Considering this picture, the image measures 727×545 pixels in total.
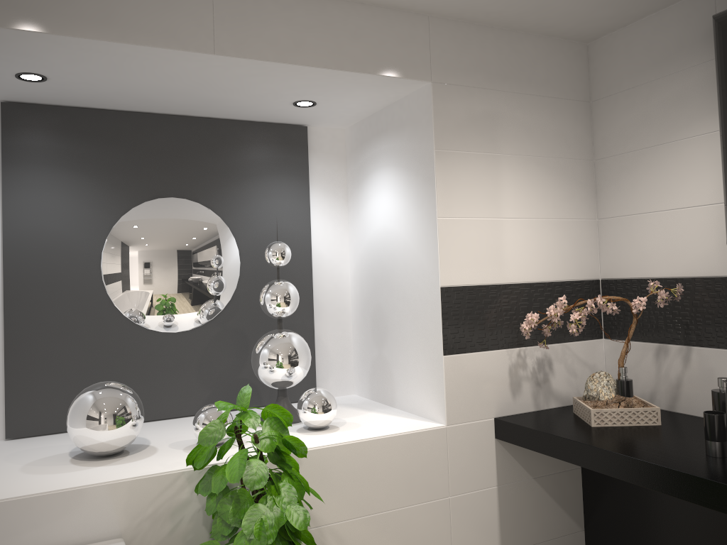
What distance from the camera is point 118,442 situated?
219 centimetres

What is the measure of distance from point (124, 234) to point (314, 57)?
1165 millimetres

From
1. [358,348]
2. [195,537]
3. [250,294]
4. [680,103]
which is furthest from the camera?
[358,348]

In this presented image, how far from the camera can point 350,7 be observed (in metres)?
2.43

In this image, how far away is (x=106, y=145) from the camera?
9.12ft

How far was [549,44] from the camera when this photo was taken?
9.47 ft

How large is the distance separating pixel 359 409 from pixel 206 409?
82 cm

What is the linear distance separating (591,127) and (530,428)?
57.4 inches

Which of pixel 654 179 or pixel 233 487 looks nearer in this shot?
pixel 233 487

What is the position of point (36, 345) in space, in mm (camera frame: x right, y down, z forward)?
(-1359, 388, 2616)

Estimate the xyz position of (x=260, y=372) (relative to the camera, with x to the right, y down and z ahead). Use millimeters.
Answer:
(-435, 510, 2667)

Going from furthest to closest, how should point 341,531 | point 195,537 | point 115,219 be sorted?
point 115,219
point 341,531
point 195,537

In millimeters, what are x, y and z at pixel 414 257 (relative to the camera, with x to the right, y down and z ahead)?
(220, 27, 2725)

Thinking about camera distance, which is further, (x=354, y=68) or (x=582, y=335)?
(x=582, y=335)

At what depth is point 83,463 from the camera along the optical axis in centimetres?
217

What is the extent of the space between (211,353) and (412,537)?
1207mm

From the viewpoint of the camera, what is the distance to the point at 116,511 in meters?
1.96

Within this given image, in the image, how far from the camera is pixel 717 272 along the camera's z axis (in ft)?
7.99

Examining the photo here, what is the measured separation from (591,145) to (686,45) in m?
0.59

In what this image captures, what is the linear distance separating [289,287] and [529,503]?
1385mm

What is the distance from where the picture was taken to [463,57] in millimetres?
2664

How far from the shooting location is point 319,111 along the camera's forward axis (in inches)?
117
